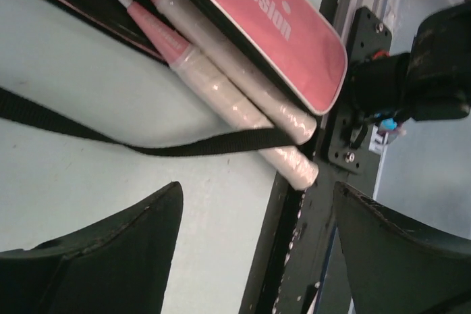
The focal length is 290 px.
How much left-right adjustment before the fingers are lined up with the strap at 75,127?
Something like 12.2 cm left.
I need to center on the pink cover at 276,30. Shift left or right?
Easy: right.
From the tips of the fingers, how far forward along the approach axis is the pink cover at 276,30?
Roughly 13.3 cm.
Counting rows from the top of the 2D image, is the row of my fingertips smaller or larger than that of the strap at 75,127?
The row number is larger for the fingertips.
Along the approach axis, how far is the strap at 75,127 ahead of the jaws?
About 5.5 cm, forward only.
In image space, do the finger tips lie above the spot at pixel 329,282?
Yes.
